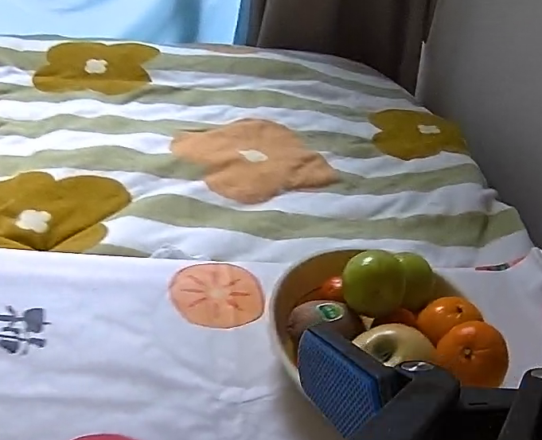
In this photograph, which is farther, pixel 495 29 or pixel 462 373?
pixel 495 29

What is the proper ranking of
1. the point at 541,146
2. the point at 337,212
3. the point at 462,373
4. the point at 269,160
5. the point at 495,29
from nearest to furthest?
the point at 462,373
the point at 337,212
the point at 269,160
the point at 541,146
the point at 495,29

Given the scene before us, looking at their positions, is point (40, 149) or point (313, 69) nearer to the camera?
point (40, 149)

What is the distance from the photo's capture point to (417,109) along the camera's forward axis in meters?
1.34

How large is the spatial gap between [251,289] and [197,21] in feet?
4.37

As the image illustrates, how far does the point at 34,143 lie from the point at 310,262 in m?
0.67

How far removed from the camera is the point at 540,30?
1129mm

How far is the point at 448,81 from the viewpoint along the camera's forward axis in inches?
58.88

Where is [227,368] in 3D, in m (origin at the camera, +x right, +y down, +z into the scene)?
(-0.030, 0.112, 0.437)

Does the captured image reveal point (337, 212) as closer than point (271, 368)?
No

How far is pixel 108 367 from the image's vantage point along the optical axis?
0.41m

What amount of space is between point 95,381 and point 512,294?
1.346 ft

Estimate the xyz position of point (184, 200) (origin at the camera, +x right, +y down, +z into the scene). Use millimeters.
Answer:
(-132, -29, 901)

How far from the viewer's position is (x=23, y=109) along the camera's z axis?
1.07 metres

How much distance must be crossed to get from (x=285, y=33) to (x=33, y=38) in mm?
680

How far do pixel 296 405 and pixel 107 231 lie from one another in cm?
46.3

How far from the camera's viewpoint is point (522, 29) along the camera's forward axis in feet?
3.90

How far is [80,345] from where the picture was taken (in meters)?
0.42

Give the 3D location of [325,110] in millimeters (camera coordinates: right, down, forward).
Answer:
(120, -228, 1238)

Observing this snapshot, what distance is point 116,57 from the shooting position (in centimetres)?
126.8

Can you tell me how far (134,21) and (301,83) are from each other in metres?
0.61

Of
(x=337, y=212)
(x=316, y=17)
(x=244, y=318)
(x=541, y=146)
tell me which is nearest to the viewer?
(x=244, y=318)

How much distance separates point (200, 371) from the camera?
43.0 centimetres
